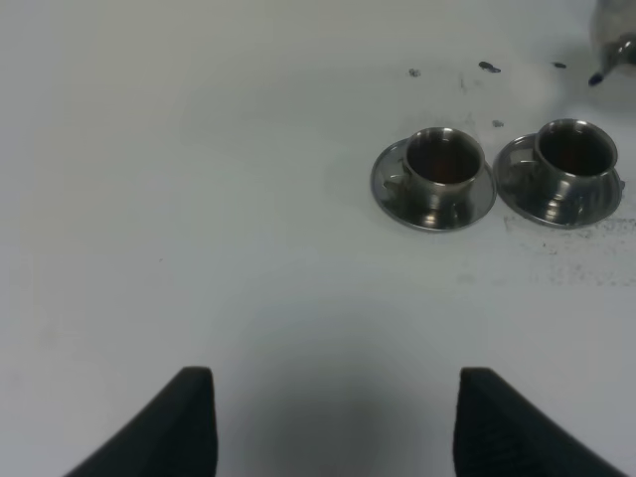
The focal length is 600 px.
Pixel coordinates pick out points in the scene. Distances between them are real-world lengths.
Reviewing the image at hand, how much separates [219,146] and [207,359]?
18.5 centimetres

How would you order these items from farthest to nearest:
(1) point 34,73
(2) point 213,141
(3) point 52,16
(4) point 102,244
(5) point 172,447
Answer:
1. (3) point 52,16
2. (1) point 34,73
3. (2) point 213,141
4. (4) point 102,244
5. (5) point 172,447

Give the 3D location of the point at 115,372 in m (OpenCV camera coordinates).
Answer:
(-0.128, 0.080, 0.374)

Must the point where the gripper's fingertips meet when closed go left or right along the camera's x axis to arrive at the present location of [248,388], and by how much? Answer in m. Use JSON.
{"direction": "left", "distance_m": 0.049}

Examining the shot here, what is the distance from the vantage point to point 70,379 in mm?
371

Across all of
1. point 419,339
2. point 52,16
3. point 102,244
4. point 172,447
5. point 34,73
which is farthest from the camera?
point 52,16

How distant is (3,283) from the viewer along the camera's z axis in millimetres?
408

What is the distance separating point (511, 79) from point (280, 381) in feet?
1.140

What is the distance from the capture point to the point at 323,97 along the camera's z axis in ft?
1.719

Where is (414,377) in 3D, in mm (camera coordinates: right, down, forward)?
(57, 84, 377)

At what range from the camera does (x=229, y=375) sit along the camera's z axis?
0.373 m

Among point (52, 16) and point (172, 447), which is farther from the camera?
point (52, 16)

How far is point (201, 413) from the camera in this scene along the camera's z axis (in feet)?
0.322

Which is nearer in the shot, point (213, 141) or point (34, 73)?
point (213, 141)

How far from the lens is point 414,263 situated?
0.427m

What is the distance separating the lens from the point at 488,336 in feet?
1.295

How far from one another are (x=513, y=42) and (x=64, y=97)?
40.9 cm

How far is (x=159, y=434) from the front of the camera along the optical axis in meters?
0.092

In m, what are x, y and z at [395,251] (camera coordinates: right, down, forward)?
(0.051, 0.007, 0.432)

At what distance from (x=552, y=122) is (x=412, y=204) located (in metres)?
0.123

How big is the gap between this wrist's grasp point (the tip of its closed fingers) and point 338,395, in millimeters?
253

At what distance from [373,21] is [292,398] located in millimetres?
386

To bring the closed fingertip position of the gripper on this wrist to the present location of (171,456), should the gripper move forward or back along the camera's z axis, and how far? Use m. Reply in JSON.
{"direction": "back", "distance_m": 0.038}

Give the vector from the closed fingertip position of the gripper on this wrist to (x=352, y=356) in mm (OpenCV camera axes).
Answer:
(15, 43, 260)

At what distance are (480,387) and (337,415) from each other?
263mm

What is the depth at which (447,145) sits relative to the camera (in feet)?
1.481

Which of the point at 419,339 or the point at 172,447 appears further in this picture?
the point at 419,339
